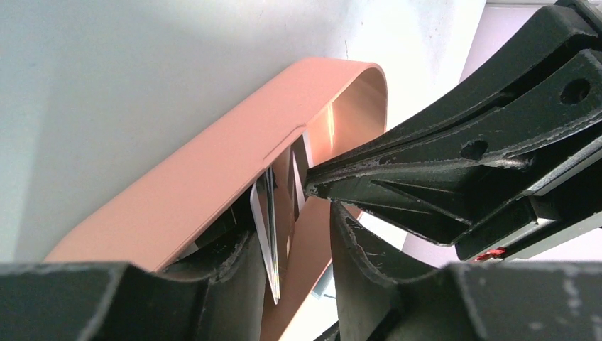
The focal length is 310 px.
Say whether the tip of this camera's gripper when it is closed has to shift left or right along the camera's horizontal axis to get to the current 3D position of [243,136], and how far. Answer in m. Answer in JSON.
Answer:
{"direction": "left", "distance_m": 0.020}

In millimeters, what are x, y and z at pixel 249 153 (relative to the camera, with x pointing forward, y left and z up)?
(103, 18, 6)

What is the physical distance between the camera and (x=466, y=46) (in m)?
0.641

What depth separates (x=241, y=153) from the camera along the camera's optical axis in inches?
4.09

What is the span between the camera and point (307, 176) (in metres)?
0.159

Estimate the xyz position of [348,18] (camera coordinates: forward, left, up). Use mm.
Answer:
(203, -31, 102)

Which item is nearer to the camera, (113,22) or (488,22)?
(113,22)

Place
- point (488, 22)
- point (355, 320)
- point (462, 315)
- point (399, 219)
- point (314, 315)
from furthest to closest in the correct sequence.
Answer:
point (488, 22) → point (314, 315) → point (399, 219) → point (355, 320) → point (462, 315)

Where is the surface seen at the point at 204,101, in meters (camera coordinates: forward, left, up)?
(0.126, 0.041, 0.029)

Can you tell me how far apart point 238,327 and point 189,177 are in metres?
0.049

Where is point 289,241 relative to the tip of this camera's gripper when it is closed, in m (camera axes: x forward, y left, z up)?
(0.037, 0.006, -0.025)

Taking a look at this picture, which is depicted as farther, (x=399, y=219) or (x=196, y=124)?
(x=399, y=219)

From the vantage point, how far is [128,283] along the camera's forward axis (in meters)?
0.034

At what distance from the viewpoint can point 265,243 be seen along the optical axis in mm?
119

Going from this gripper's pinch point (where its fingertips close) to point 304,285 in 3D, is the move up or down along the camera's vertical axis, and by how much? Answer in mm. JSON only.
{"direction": "down", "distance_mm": 46}

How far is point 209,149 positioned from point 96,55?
4.3 cm

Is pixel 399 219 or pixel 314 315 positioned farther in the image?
pixel 314 315

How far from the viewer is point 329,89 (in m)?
0.128

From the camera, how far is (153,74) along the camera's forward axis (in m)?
0.105

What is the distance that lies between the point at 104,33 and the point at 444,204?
148 mm

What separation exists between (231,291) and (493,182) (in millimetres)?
118

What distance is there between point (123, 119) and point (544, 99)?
0.454ft

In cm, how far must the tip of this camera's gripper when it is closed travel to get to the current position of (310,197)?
6.6

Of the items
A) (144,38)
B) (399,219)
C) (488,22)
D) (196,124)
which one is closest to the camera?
(144,38)

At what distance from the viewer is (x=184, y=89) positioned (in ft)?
0.381

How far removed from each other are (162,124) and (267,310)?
0.108 metres

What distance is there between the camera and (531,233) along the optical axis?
0.126 metres
